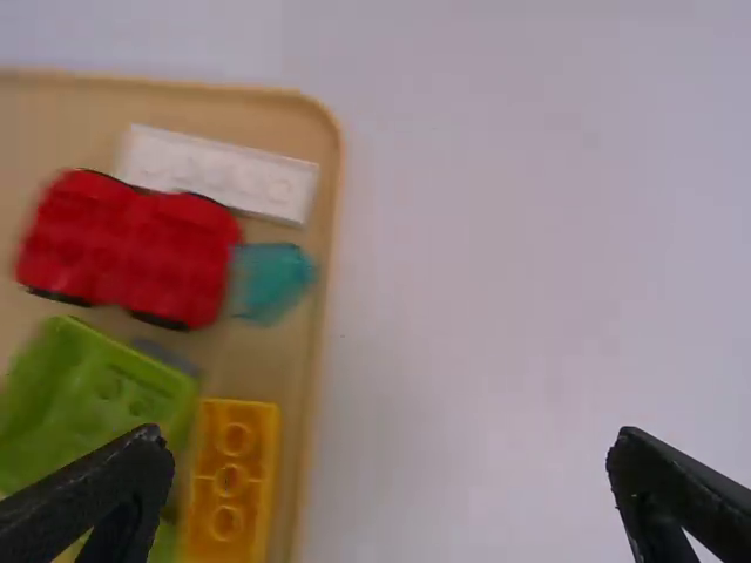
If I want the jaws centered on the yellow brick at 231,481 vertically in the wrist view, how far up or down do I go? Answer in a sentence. Go 8 centimeters down.
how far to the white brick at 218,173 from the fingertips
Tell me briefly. roughly 18 centimeters
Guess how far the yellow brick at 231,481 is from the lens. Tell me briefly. Roughly 19 centimeters from the viewpoint.
